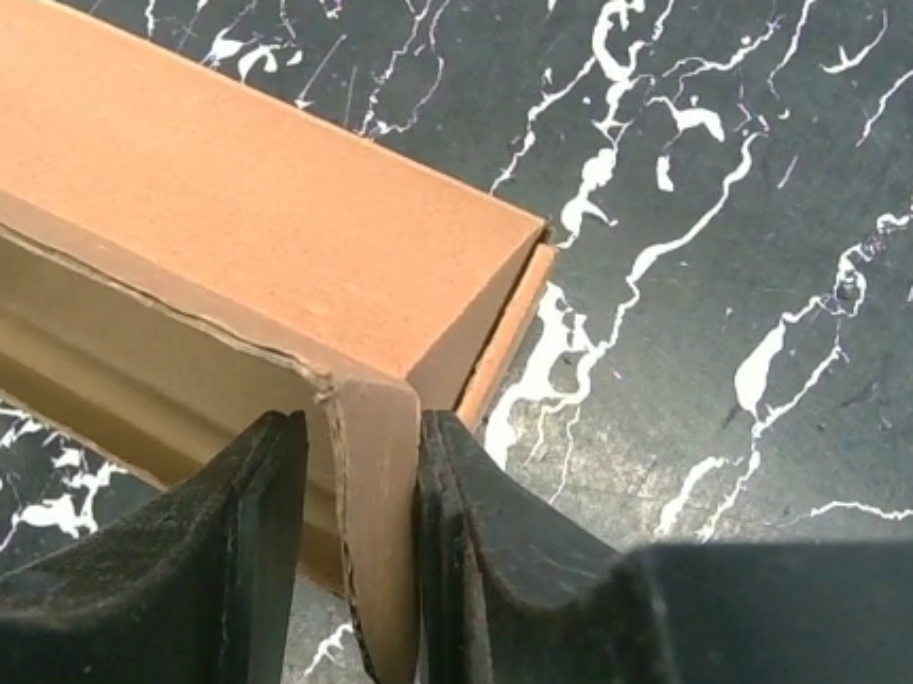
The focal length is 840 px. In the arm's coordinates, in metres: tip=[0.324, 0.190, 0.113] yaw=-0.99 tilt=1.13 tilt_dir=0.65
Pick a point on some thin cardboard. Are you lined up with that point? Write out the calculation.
Thin cardboard: pixel (143, 249)
Going straight down, the gripper lands at: (351, 426)
Gap right in the image: about -0.030 m
Gap up in the image: about 0.026 m
Image right, in the arm's axes = (cos(yaw), sin(yaw)) = (cos(-0.99), sin(-0.99)) = (0.549, -0.836)
Image up, in the arm's axes = (-sin(yaw), cos(yaw)) = (0.836, 0.549)
Move = gap right * image right + gap up * image up = -0.030 * (0.549, -0.836) + 0.026 * (0.836, 0.549) = (0.005, 0.039) m
Target = tip + move = (0.324, 0.190) + (0.005, 0.039) = (0.329, 0.229) m
Length of the move = sqrt(0.005^2 + 0.039^2) = 0.039 m
Lined up (within 0.02 m)? 0.039 >= 0.02, so no
